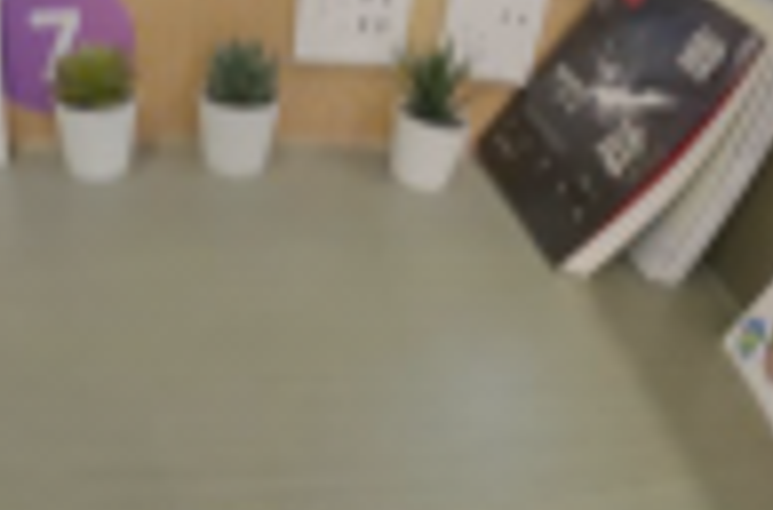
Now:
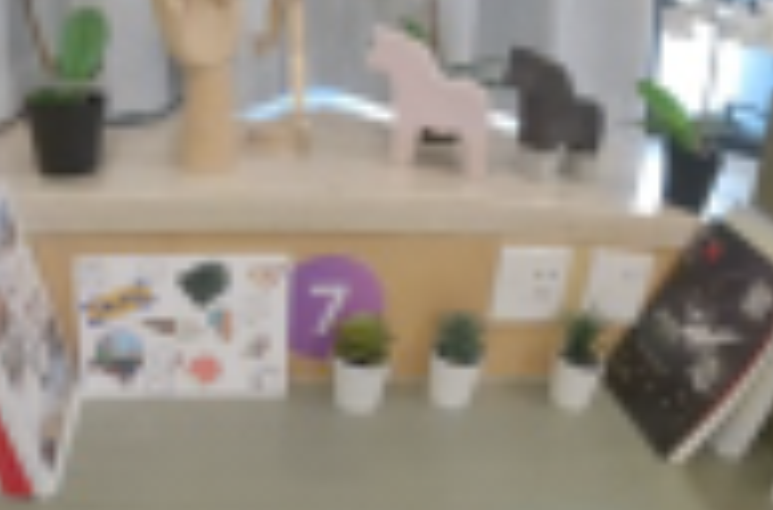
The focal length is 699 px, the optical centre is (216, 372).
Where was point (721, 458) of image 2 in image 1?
[646, 279]
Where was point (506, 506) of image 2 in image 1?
[275, 309]
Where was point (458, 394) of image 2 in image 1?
[246, 156]
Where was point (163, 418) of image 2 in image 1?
out of view
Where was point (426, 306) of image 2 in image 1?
[195, 39]
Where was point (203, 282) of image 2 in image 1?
out of view
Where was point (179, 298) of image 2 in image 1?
out of view
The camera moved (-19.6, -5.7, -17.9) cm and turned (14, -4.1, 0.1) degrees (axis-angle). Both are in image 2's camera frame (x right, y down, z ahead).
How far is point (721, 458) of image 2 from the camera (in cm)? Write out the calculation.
Same point in image 1: (646, 279)
Lens distortion: too large to triangulate
Depth ≈ 62.2 cm
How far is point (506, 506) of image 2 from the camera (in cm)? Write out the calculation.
Same point in image 1: (275, 309)
Lens distortion: too large to triangulate
Depth ≈ 58.1 cm
